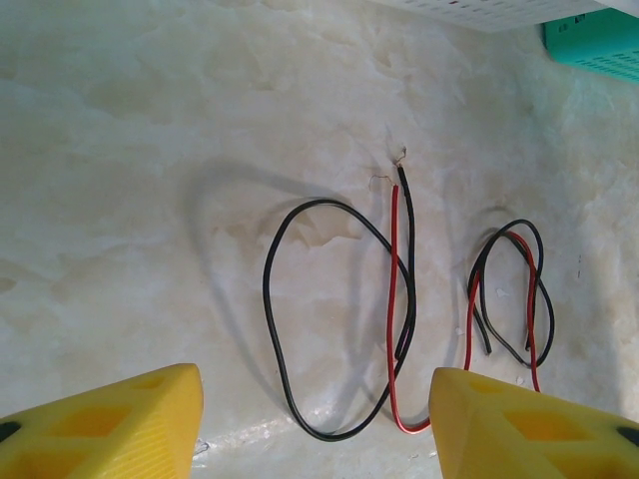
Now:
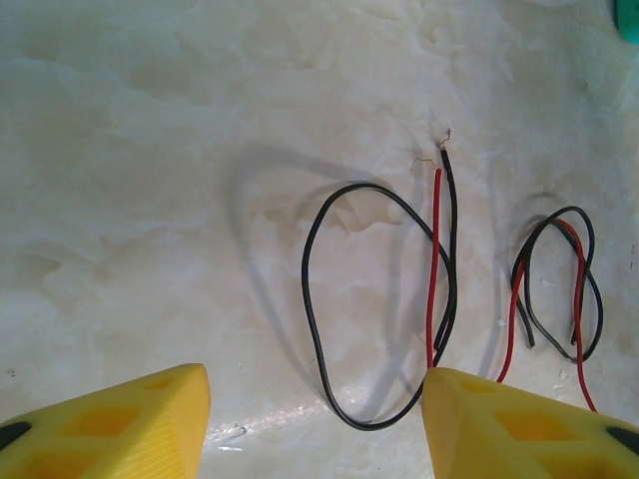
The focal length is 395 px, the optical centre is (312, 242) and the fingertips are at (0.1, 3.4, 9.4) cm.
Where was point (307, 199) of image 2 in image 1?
[267, 214]
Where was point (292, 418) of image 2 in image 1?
[255, 432]
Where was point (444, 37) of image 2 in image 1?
[399, 61]
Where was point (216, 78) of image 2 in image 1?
[176, 98]
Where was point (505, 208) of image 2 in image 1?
[460, 221]
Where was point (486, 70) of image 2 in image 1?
[439, 92]
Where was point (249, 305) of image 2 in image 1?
[211, 320]
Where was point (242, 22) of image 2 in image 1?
[202, 45]
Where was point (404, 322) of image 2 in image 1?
[366, 333]
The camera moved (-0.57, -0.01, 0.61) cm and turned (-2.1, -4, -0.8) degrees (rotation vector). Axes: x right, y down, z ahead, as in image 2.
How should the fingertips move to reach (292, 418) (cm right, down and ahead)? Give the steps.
Match in image 1: (255, 432)
Lens distortion: small
With the camera's turn undone = (255, 432) rotated by (2.1, 4, 0.8) degrees = (281, 412)
Parallax in x = 281 − 292 = -11 px
Pixels from centre = 281 − 312 = -31 px
Depth = (focal length × move right − pixels from centre × move ahead) ÷ parallax = (395 × (-0.57) − (-31) × 0.61) ÷ (-11) = (-225.15 − (-18.91)) ÷ (-11) = -206.24 ÷ (-11) = 18.7 cm
Right of the camera = (x − centre x) × depth ÷ focal length = (292 − 312) × 18.7 ÷ 395 = -0.9 cm
Down from the camera = (y − centre y) × depth ÷ focal length = (418 − 242) × 18.7 ÷ 395 = 8.3 cm
Offset = (right, down, depth) − fingertips = (-0.9, 8.3, 18.7) − (0.1, 3.4, 9.4) = (-1.0, 4.9, 9.3) cm
Would the fingertips close on that exact spot? no
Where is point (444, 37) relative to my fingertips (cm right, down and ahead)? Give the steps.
Match in image 1: (399, 61)
Lens distortion: small, but there's too little parallax to triangulate reliably
Depth ≈ 23.3 cm
Right of the camera ≈ 7.9 cm
Down from the camera ≈ -12.3 cm
Offset = (right, down, depth) − fingertips = (7.9, -12.3, 23.3) − (0.1, 3.4, 9.4) = (7.8, -15.7, 13.9) cm
Would the fingertips close on that exact spot? no
